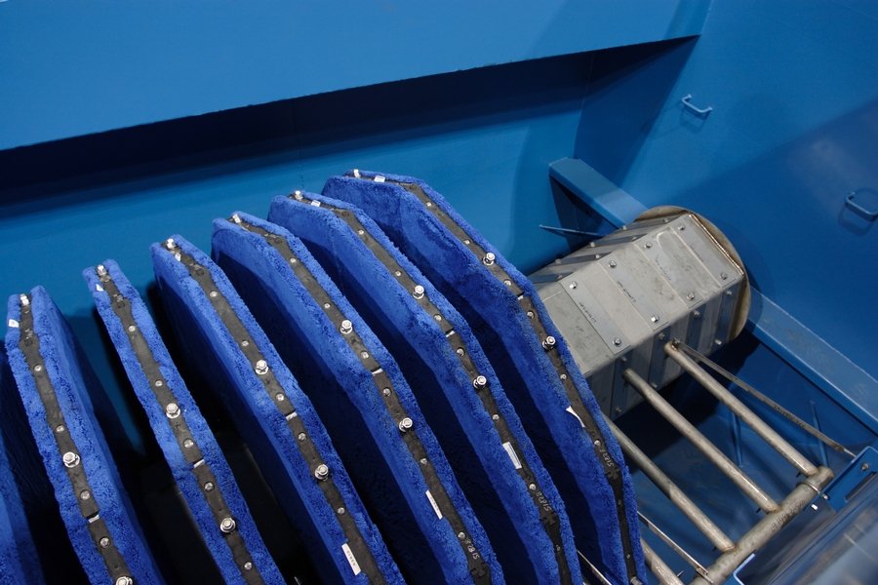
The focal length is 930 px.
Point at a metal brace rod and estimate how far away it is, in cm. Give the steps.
Position in the image: (767, 400)
Endpoints: (681, 345), (855, 456)
Apparent span = √((855 - 681)² + (456 - 345)²) = 206 px
Real span ≈ 70.0 cm
Distance from the camera = focal length · real span / apparent span = 930 · 70.0 / 206 = 316.0 cm
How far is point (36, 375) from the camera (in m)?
2.30
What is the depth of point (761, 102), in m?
3.20
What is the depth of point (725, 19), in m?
3.25
